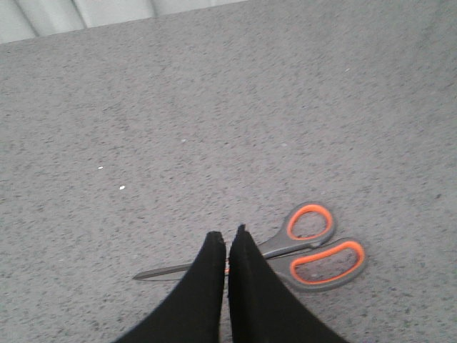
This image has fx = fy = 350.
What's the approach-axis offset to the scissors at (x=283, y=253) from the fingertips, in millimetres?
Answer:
162
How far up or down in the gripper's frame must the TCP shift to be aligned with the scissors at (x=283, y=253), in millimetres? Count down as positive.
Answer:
115
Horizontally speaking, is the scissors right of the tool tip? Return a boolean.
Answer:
True
